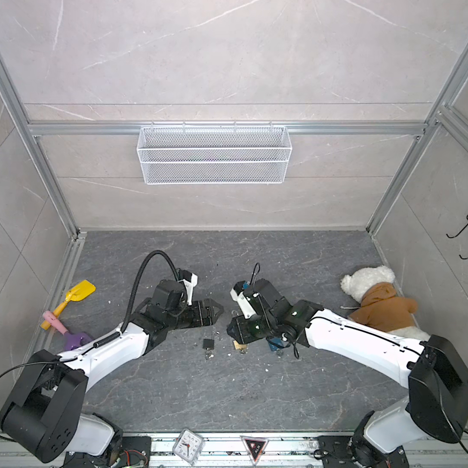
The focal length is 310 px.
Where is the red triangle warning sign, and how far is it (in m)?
(256, 445), 0.760 m
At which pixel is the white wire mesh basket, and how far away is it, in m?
(164, 160), 0.956 m
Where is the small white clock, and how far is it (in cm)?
(189, 445), 74.6 cm
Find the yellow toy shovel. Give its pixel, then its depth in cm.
(85, 287), 105.6 cm
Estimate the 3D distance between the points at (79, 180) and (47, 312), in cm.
46.2
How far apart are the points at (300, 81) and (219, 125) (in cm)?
24.3
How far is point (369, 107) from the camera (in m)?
0.91
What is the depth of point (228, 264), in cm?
112.8
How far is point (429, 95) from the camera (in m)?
0.88
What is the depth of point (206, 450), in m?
0.77
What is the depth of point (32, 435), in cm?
42.4
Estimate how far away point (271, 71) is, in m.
0.83
